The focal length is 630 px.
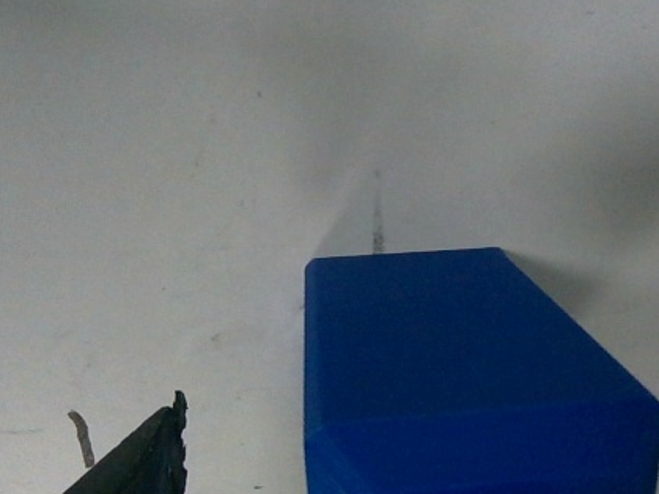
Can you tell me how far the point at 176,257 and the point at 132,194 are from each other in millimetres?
16

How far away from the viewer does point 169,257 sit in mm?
140

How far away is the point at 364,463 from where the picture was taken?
2.86 inches

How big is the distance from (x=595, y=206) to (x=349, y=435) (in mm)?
95

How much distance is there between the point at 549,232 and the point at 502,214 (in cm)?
1.2

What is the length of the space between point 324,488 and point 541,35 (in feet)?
0.34

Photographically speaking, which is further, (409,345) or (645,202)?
(645,202)

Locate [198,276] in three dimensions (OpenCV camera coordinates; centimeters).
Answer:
(-2.9, 0.7, 14.2)

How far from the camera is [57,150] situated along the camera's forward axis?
0.13 m

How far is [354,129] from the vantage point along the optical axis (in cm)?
13.5

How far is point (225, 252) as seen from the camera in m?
0.14

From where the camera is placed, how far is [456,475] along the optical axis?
0.07 m

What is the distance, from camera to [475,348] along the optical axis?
3.63 inches

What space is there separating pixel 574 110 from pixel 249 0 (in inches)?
2.89

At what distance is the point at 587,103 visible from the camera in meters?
0.14

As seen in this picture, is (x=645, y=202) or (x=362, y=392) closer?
(x=362, y=392)

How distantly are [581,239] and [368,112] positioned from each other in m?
0.06

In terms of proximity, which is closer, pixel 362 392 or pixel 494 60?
pixel 362 392

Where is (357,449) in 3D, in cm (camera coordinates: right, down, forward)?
(0.3, 2.4, 7.4)

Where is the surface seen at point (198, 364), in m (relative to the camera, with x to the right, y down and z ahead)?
(-0.030, 0.027, 0.147)

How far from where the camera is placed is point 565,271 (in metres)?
0.15
